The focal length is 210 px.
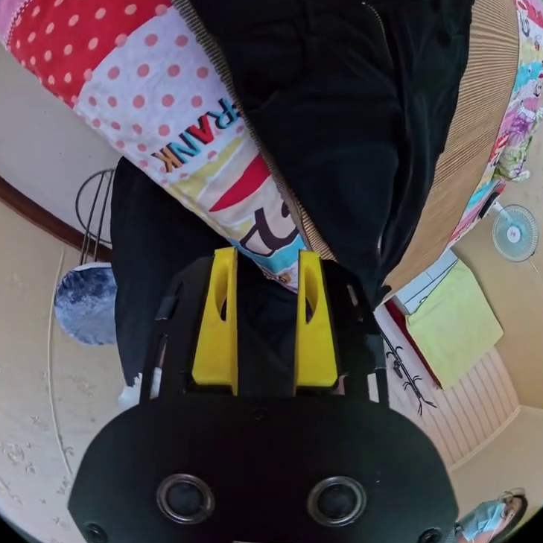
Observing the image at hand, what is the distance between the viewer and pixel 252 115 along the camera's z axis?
5.54 inches

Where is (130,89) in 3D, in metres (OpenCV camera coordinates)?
(-0.098, -0.123, 0.089)

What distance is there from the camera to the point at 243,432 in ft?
0.152

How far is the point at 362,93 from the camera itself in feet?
0.449

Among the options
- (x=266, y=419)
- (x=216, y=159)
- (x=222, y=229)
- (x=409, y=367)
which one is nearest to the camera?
(x=266, y=419)

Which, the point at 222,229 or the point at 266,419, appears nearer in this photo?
the point at 266,419

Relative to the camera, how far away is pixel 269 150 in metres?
0.180

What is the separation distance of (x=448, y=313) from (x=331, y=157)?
2.074 meters

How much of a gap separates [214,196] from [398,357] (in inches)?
88.96

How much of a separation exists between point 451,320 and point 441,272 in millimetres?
457

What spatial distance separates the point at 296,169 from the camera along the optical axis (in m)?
0.199

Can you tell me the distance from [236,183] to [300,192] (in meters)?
0.078

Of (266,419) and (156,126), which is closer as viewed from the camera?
(266,419)

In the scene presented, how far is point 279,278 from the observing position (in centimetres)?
36.4

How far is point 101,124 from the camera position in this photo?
0.107 m

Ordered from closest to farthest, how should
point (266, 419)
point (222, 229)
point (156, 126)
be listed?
point (266, 419) < point (156, 126) < point (222, 229)

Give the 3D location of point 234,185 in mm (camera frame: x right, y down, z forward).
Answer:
(-37, -84, 193)

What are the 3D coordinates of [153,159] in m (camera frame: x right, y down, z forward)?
(-0.103, -0.097, 0.149)

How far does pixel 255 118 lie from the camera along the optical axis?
14.3cm

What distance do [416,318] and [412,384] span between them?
716mm

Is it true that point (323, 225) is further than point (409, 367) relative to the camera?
No

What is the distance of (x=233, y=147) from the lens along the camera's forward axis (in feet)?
0.533

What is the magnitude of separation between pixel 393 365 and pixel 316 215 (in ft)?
7.110
